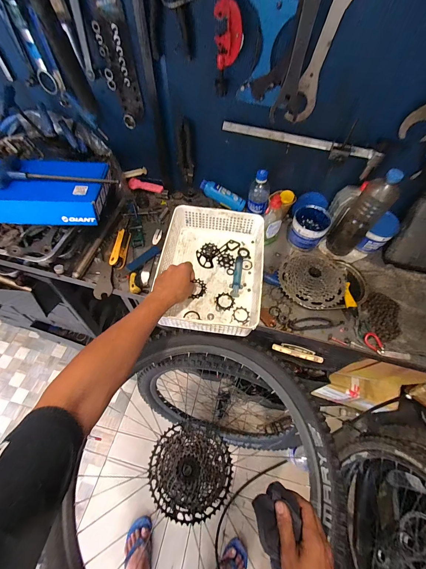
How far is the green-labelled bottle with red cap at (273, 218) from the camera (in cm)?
72.9
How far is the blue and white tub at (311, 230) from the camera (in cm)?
75.9
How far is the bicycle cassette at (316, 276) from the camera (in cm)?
69.7
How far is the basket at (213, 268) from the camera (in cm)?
65.3
